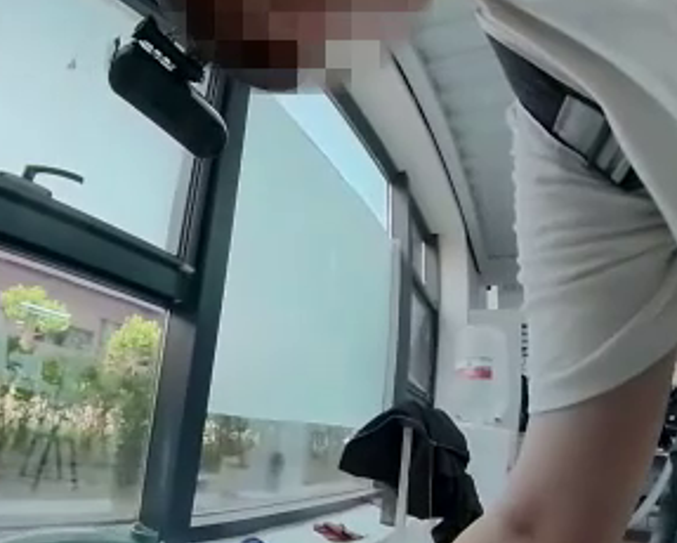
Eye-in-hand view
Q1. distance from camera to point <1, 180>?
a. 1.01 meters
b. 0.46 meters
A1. b

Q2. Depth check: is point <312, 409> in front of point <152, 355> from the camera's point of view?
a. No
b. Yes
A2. a

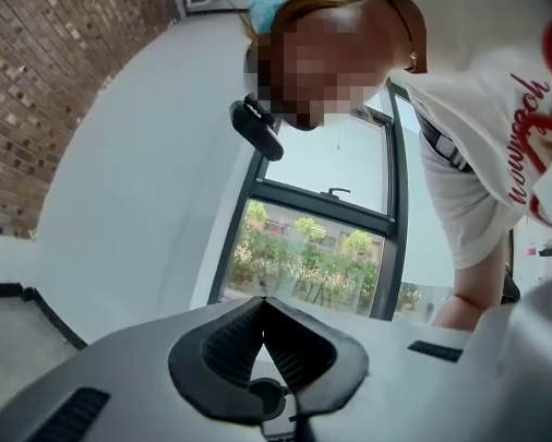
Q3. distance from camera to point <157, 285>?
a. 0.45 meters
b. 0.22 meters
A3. a

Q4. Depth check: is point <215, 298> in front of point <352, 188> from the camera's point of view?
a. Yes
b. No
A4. a

